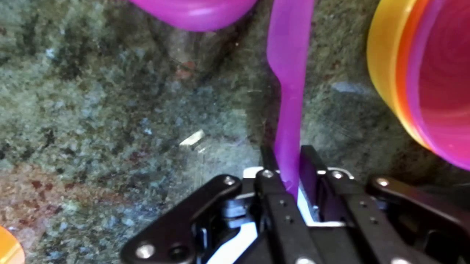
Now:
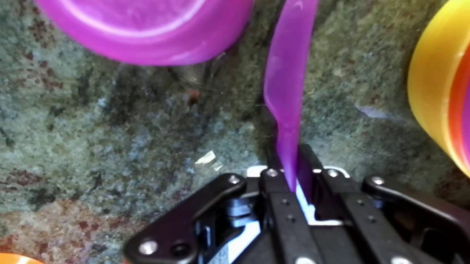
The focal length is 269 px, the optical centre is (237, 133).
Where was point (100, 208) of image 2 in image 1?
[53, 167]
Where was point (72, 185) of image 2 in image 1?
[23, 142]
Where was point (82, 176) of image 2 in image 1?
[32, 133]
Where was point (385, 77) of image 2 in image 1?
[346, 42]
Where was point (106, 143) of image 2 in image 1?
[57, 98]
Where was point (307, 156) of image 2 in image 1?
on the gripper
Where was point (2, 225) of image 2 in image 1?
out of view
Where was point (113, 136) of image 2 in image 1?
[64, 91]
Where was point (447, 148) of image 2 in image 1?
[394, 110]
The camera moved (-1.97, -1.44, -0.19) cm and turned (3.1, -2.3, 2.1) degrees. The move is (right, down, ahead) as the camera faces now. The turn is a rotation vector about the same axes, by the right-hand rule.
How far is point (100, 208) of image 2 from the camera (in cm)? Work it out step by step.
Same point in image 1: (53, 167)
Lens distortion: small
Without the rotation = (53, 167) rotated by (-3.1, 2.3, -2.1) degrees = (68, 187)
Disparity in x = 68 − 100 = -32 px
Pixels from centre = 68 − 237 = -169 px
Depth = (focal length × move right − pixels from centre × move ahead) ÷ disparity = (269 × (-1.97) − (-169) × (-0.19)) ÷ (-32) = (-529.93 − 32.11) ÷ (-32) = -562.04 ÷ (-32) = 17.6 cm
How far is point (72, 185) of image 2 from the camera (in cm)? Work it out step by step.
Same point in image 1: (23, 142)
Lens distortion: small
Without the rotation = (23, 142) rotated by (-3.1, 2.3, -2.1) degrees = (40, 164)
Disparity in x = 40 − 72 = -32 px
Pixels from centre = 40 − 237 = -197 px
Depth = (focal length × move right − pixels from centre × move ahead) ÷ disparity = (269 × (-1.97) − (-197) × (-0.19)) ÷ (-32) = (-529.93 − 37.43) ÷ (-32) = -567.36 ÷ (-32) = 17.7 cm
